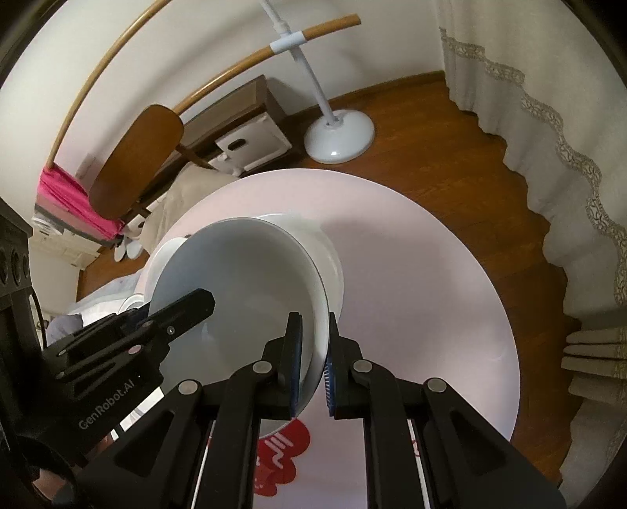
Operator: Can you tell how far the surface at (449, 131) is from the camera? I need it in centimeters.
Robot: 89.7 cm
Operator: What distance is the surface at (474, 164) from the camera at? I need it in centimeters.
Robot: 80.7 cm
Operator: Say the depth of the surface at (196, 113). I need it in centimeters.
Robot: 110.6 cm
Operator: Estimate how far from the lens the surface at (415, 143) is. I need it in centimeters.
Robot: 95.7 cm
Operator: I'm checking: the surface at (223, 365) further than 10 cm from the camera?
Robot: Yes
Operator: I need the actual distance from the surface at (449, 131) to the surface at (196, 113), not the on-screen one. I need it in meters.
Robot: 1.366 m
